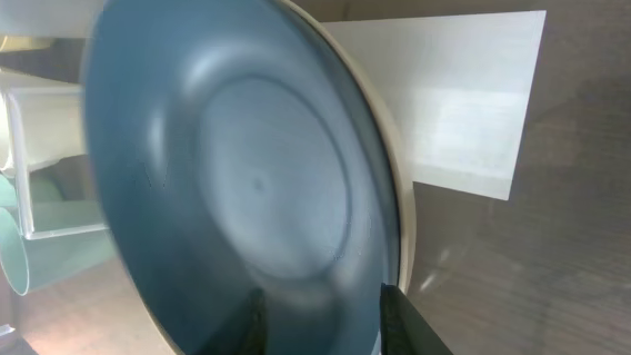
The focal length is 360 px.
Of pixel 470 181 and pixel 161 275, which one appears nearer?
pixel 470 181

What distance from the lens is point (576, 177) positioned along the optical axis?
13.6 centimetres

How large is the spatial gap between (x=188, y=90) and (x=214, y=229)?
0.277 feet

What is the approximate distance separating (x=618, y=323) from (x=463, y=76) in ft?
0.365

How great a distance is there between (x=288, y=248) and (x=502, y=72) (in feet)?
0.435

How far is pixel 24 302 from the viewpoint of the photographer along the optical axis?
0.591 metres

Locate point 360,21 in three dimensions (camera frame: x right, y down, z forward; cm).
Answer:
(2.2, -7.6, 17.5)

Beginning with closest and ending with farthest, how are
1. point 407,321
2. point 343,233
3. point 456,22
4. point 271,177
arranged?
point 407,321
point 456,22
point 343,233
point 271,177

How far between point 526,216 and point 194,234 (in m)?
0.182

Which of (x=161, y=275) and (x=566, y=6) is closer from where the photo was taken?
(x=566, y=6)

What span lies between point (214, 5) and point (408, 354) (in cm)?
14.9

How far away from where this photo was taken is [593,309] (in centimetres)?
13.9

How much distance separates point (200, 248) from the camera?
22.5 cm

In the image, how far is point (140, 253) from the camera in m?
0.218

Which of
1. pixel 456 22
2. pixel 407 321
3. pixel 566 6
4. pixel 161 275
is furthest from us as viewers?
pixel 161 275

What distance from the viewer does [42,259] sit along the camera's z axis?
0.948ft

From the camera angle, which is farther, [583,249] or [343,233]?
[343,233]

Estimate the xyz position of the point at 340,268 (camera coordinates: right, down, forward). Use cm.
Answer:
(1.2, 4.5, 17.7)

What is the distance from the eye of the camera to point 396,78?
0.168 metres

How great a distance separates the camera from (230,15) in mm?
156

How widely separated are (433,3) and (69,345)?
607mm

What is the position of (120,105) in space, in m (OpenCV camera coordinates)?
(-0.110, -0.041, 0.202)

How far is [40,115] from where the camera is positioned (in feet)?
0.694
